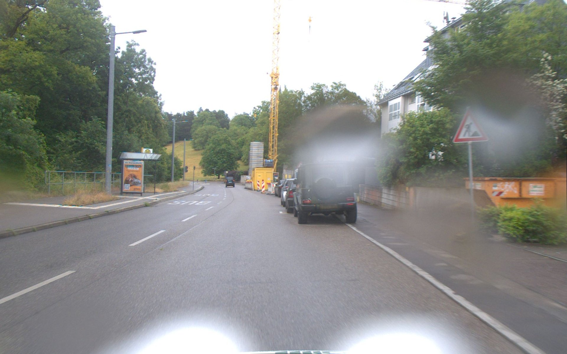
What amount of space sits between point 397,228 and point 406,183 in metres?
6.46

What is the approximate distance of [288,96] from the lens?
78624mm

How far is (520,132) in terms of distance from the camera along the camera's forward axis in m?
19.6

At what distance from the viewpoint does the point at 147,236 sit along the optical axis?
12.5 meters

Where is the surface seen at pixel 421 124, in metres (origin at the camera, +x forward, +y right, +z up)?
(17.63, 4.94, 1.75)

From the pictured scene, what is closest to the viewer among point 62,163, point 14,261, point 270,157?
point 14,261

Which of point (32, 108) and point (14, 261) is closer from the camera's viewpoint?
point (14, 261)

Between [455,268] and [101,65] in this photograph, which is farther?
[101,65]

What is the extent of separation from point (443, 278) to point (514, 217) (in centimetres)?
477

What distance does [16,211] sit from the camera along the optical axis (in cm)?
1682

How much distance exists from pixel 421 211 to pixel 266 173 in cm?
4631

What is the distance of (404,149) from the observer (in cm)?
1855

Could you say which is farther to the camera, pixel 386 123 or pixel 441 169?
pixel 386 123

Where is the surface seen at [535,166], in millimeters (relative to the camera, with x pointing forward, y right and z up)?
(19199, 9975, 300)

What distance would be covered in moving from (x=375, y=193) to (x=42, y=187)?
1802cm

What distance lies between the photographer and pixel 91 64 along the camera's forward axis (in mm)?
47770

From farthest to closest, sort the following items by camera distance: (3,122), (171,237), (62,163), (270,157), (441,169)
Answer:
(270,157), (62,163), (3,122), (441,169), (171,237)

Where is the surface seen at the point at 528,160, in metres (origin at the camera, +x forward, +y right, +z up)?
(19.17, 9.66, 0.51)

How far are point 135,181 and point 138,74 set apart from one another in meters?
22.7

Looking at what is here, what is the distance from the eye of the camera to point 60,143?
127ft

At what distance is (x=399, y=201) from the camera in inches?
807

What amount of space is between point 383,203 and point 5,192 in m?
17.3

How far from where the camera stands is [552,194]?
1512 cm
